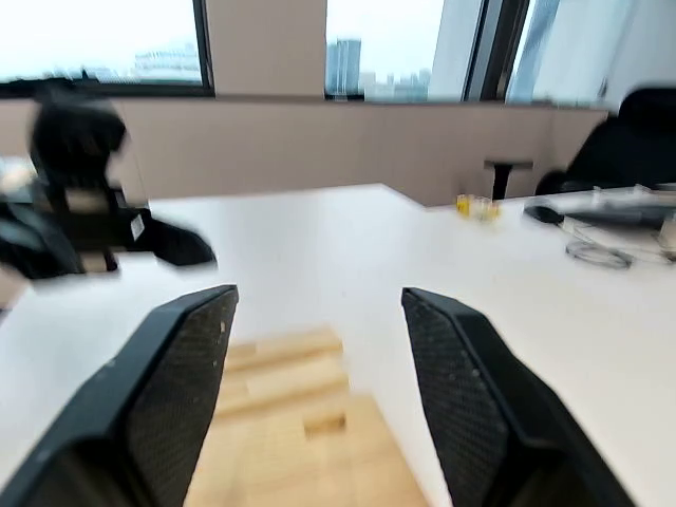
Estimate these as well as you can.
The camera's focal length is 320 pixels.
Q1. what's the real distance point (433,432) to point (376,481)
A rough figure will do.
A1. about 18 cm

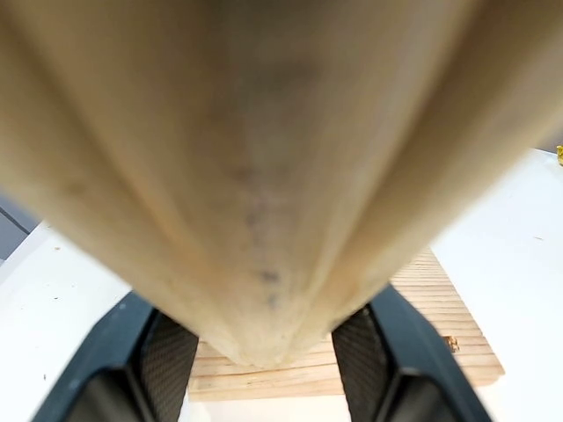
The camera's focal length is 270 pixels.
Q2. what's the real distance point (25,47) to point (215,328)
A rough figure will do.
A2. about 7 cm

